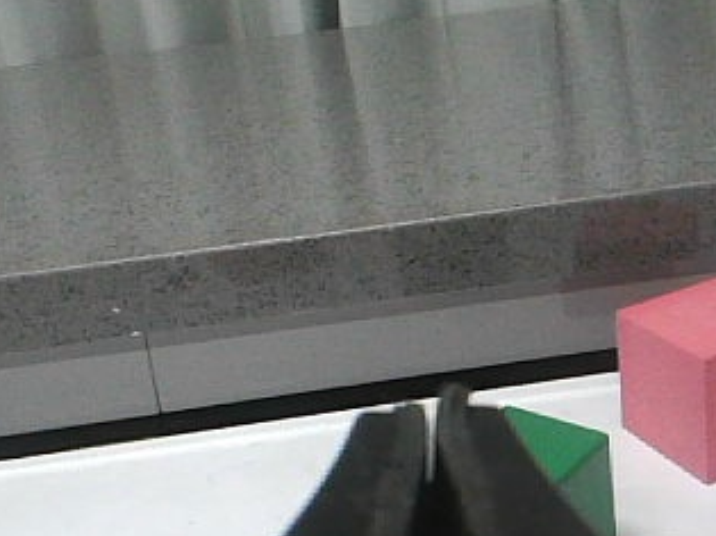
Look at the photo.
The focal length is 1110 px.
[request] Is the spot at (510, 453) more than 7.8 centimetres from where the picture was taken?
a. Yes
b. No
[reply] a
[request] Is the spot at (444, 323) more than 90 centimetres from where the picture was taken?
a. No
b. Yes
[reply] a
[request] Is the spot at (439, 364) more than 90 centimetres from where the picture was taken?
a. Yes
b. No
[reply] b
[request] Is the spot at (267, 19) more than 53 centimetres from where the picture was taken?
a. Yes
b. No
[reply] a
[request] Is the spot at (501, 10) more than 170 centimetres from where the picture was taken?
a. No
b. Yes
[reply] a
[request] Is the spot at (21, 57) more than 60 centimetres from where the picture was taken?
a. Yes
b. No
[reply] a
